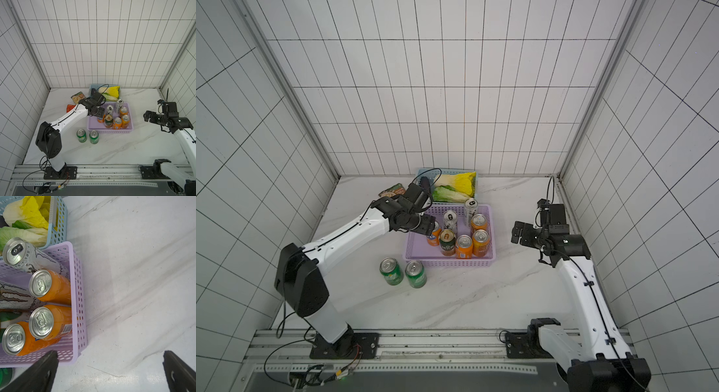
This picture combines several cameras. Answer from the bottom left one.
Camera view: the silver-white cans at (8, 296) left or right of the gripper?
Left for the silver-white cans at (8, 296).
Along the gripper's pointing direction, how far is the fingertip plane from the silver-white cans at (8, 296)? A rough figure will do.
I'd say 0.14 metres.
